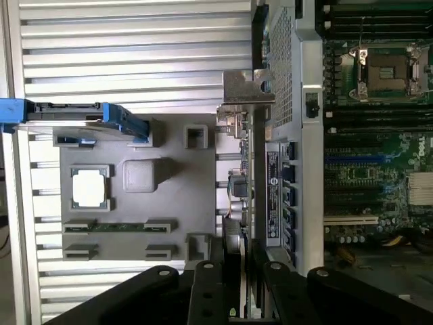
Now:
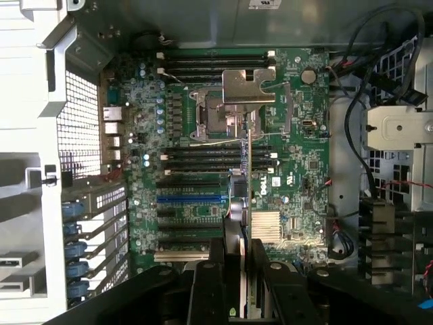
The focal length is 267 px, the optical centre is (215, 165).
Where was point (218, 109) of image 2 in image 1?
[378, 67]
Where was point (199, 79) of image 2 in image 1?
[358, 36]
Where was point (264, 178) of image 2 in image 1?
[422, 138]
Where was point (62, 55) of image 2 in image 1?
out of view
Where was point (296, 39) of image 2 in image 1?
out of view
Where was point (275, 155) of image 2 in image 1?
out of view
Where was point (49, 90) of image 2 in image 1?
[296, 17]
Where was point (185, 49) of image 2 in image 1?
[345, 4]
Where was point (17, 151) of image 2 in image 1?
[154, 113]
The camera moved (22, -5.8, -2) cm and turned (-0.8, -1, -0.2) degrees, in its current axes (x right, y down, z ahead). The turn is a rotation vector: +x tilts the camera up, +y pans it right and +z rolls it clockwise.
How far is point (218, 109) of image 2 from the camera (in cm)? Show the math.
Same point in image 1: (378, 67)
Lens distortion: small
Corrected for the turn = (378, 67) rotated by (0.8, 1, 0.2) degrees = (386, 62)
Shift in x = 386 - 218 = 168 px
Pixels from centre = 386 - 215 = 171 px
Depth = (focal length · move right - pixels from centre · move ahead) / shift = (267 · 22 - 171 · (-2)) / 168 = (5874 - (-342)) / 168 = 6216 / 168 = 37.0 cm
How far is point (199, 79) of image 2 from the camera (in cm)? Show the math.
Same point in image 1: (358, 36)
Lens distortion: small
Corrected for the turn = (358, 36) rotated by (0.8, 1, 0.2) degrees = (366, 31)
Shift in x = 366 - 199 = 167 px
Pixels from centre = 366 - 215 = 151 px
Depth = (focal length · move right - pixels from centre · move ahead) / shift = (267 · 22 - 151 · (-2)) / 167 = (5874 - (-302)) / 167 = 6176 / 167 = 37.0 cm
